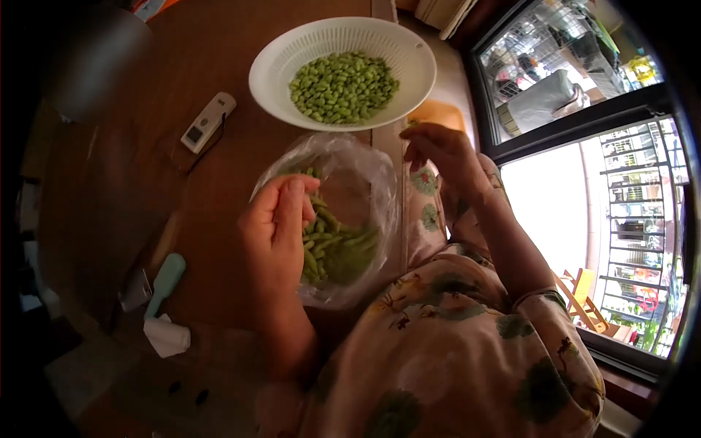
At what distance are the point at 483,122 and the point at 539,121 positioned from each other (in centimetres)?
34.8

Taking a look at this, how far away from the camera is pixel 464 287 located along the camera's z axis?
1.111 ft

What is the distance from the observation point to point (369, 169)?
1.121 feet

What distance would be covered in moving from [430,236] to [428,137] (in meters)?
0.215

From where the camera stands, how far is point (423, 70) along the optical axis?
0.924ft

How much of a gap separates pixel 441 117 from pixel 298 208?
78.6cm

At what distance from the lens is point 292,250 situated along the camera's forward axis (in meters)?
0.188

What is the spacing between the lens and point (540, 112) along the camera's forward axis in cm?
73.4

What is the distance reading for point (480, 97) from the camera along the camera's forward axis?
2.826 ft

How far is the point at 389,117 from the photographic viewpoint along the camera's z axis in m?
0.304

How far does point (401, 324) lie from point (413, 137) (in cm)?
24.7

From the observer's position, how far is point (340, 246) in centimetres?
34.9

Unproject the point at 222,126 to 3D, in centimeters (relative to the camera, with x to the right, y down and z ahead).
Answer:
(-23.9, -18.9, 31.3)

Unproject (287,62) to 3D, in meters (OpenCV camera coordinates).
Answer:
(-0.120, -0.293, 0.288)

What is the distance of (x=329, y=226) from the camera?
337 mm

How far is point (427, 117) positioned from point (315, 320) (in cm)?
83.9

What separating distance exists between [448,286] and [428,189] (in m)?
0.188

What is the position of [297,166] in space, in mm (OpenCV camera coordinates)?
(-92, -103, 328)
